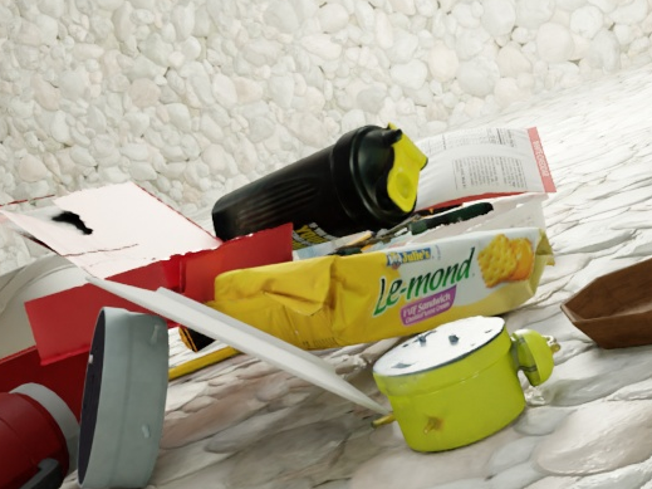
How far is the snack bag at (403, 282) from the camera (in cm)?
87.7
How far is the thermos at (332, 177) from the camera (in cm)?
106.2
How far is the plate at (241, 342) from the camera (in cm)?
73.2
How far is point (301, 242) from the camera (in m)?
1.138
